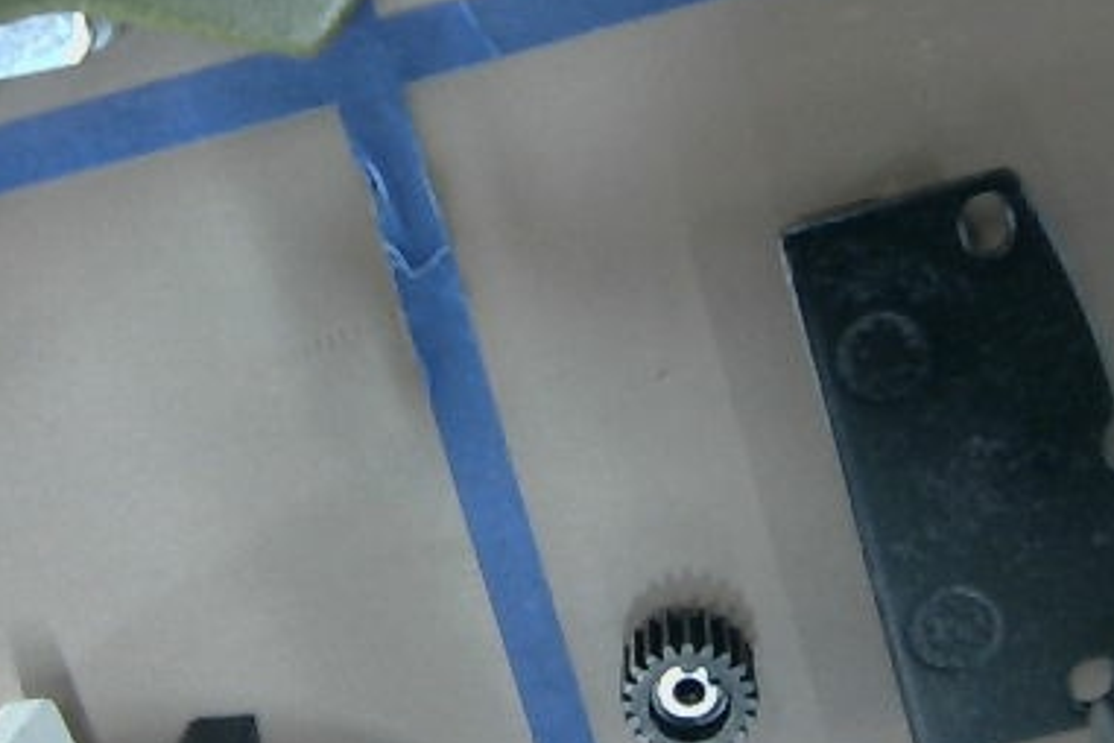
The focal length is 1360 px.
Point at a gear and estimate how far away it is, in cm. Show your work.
Location: (691, 691)
Opposite edges: (624, 684), (755, 684)
Apparent size = 755 - 624 = 131 px
Real size ≈ 2.1 cm
Distance = focal length × real size / apparent size = 1360 × 2.1 / 131 = 21.8 cm
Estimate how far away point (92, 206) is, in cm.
20.9
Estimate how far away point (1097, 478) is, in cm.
20.1
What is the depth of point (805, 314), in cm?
19.6
